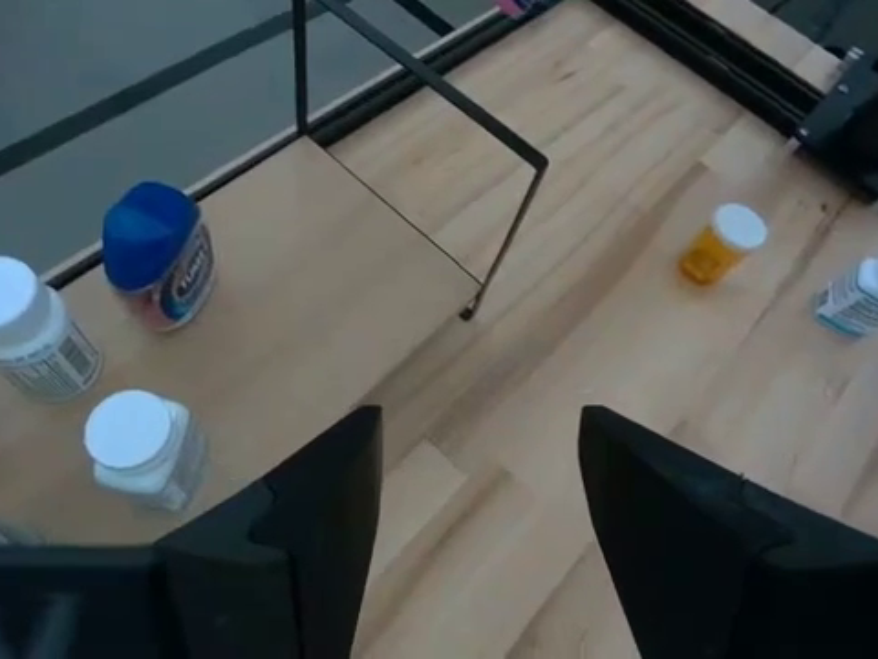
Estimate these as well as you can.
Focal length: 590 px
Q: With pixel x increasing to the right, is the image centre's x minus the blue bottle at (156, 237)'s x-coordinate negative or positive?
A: positive
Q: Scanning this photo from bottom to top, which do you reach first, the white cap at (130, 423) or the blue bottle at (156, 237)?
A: the white cap
